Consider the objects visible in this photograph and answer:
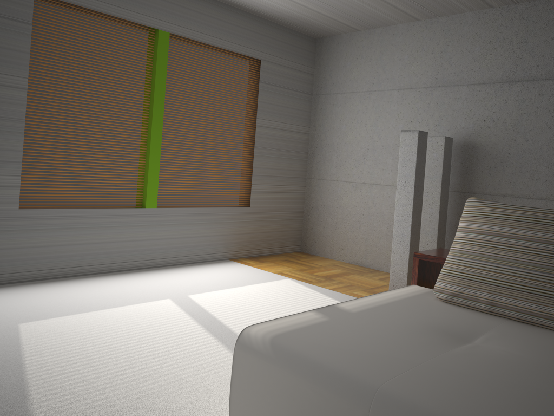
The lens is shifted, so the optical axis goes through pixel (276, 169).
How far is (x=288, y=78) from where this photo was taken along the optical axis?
21.8 ft

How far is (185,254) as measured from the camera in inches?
219

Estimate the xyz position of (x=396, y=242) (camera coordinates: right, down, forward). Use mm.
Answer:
(1226, 748, 4892)

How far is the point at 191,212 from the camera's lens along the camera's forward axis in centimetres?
560

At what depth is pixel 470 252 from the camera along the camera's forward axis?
2.70 m

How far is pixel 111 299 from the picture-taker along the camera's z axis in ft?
13.2

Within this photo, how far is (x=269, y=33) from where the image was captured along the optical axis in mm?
6335

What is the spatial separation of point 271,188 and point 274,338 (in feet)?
15.1

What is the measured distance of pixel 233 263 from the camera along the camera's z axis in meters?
5.85

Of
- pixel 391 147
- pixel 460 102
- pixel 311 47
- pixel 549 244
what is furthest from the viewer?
pixel 311 47

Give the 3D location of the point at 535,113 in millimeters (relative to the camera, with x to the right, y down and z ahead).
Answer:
(2662, -577, 4917)

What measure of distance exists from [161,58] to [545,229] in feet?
13.4

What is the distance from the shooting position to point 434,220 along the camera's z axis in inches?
207

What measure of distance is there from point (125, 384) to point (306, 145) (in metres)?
4.86

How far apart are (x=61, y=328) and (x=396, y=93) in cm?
457

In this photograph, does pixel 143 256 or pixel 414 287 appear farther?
pixel 143 256

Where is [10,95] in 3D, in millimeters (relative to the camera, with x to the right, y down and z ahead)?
(-2319, -649, 4163)

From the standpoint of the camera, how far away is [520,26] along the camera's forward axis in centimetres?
507

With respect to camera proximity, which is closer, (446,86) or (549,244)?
(549,244)

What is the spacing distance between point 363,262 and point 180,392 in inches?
162

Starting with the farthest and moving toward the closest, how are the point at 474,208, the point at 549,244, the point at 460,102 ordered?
1. the point at 460,102
2. the point at 474,208
3. the point at 549,244

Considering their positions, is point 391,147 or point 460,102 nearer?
point 460,102

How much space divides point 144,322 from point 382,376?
2346mm
